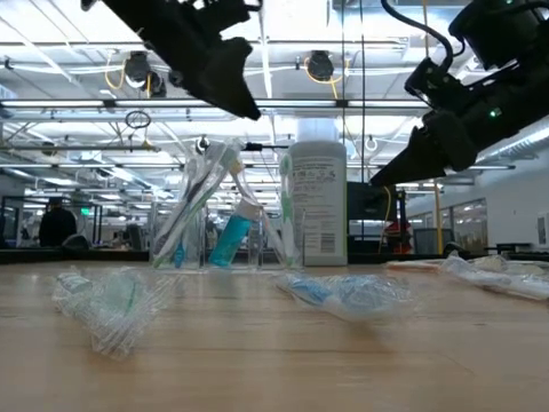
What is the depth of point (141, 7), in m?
0.366
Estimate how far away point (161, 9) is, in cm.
37.3
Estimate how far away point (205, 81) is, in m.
0.352
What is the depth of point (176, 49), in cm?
39.3
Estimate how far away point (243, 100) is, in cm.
43.2
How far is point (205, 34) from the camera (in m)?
0.404
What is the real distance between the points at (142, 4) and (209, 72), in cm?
10.2
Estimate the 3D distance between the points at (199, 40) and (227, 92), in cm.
5.9
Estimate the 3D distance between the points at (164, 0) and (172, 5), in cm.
0.9
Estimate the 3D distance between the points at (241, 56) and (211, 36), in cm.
6.9
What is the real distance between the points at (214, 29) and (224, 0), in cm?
3.3
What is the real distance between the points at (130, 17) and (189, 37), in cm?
5.8
